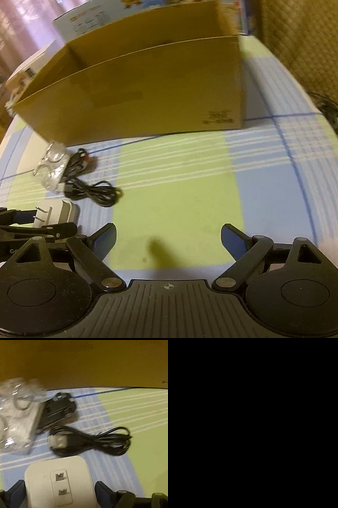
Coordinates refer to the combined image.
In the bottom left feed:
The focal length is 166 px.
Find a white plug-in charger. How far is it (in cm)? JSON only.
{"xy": [38, 480], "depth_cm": 13.4}
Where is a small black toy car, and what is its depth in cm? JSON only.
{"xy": [58, 406], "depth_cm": 18.6}
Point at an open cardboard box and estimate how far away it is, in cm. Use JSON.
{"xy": [76, 351], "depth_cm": 16.7}
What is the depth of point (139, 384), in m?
0.23
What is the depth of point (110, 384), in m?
0.23
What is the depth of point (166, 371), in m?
0.20
